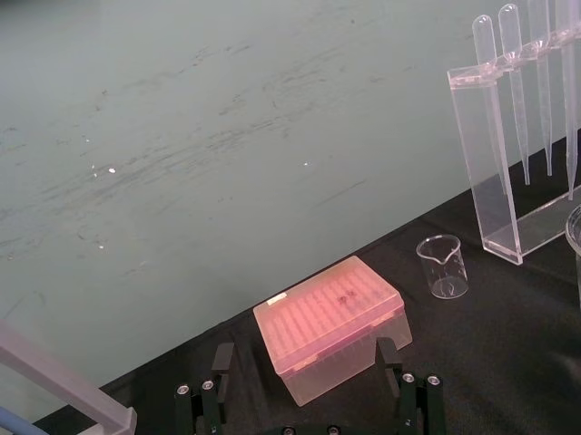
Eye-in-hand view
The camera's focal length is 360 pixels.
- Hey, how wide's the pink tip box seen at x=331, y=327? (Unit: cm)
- 11.4 centimeters
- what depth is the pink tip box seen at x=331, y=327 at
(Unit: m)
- 0.285 meters
